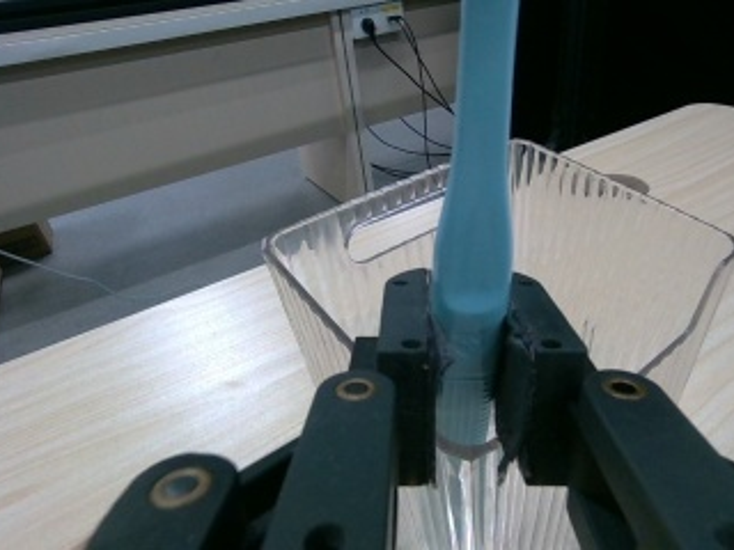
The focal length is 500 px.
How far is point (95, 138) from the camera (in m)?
1.274
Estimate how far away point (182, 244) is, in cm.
182.3
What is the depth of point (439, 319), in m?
0.087
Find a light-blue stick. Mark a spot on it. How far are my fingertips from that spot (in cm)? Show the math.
Where the fingertips would meet: pixel (465, 303), depth ≈ 11.2 cm
Light-blue stick: pixel (478, 186), depth ≈ 7.7 cm
Forward = object depth - fingertip depth = 7.7 - 11.2 = -3.5 cm
Right of the fingertips ≈ -0.1 cm
Down from the fingertips ≈ -2.0 cm
Total distance = sqrt(forward^2 + right^2 + down^2) = sqrt((-3.5)^2 + (-0.1)^2 + (-2.0)^2) = 4.0 cm
